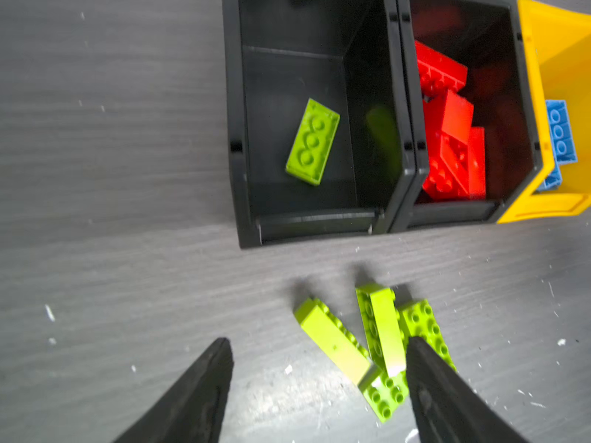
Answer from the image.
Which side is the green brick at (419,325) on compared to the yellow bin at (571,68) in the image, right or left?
left
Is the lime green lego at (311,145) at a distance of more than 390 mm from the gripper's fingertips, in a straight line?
No
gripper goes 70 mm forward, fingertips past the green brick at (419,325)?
No
